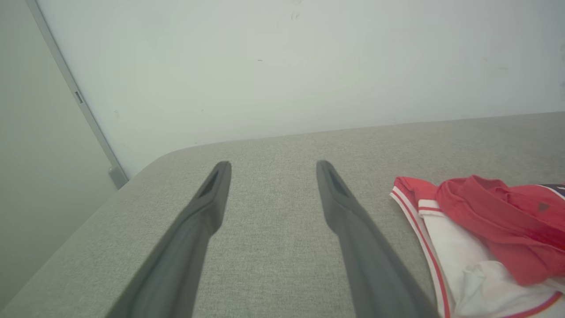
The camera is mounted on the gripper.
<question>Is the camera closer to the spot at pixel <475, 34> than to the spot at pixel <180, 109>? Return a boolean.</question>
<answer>true</answer>
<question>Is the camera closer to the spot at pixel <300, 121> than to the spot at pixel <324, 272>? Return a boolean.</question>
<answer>false</answer>
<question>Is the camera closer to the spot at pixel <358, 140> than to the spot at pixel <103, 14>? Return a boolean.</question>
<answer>true</answer>
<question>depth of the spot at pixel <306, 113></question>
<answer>approximately 66.2cm</answer>
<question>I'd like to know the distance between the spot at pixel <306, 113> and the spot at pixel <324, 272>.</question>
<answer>approximately 51.1cm</answer>
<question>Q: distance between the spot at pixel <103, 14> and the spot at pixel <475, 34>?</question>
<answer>approximately 100.2cm</answer>
